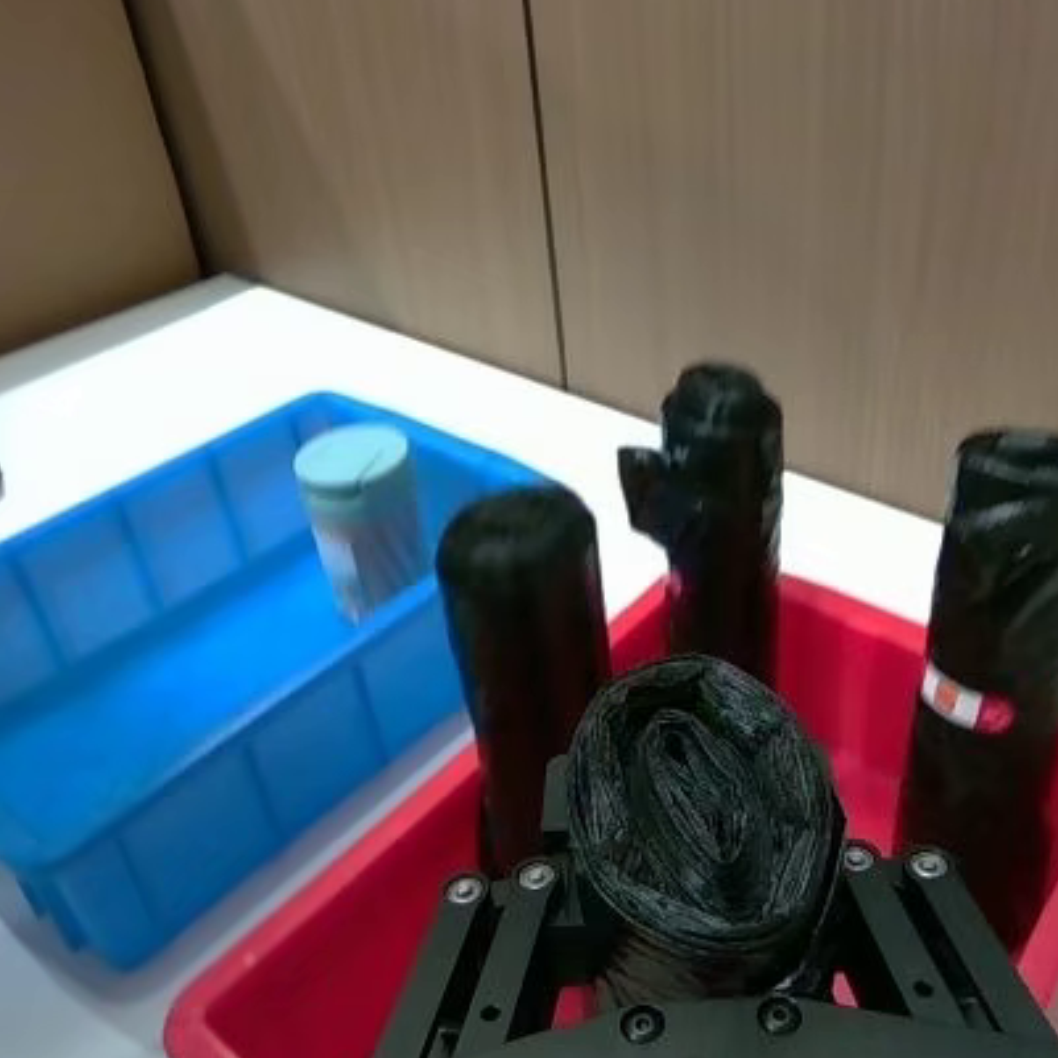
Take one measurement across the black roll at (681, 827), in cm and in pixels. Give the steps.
Actual span: about 3.6 cm
Edge pixels: (570, 837), (843, 814)
Span in pixels = sqrt((843 - 570)^2 + (837 - 814)^2) = 274 px
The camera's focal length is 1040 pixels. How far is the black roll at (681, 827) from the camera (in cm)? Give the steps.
Depth = focal length * actual span / span in pixels = 1040 * 3.6 / 274 = 13.7 cm
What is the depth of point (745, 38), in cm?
47.8
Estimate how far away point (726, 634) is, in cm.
35.6
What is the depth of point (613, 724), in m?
0.144
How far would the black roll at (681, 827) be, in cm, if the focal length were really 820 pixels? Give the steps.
Depth = focal length * actual span / span in pixels = 820 * 3.6 / 274 = 10.8 cm
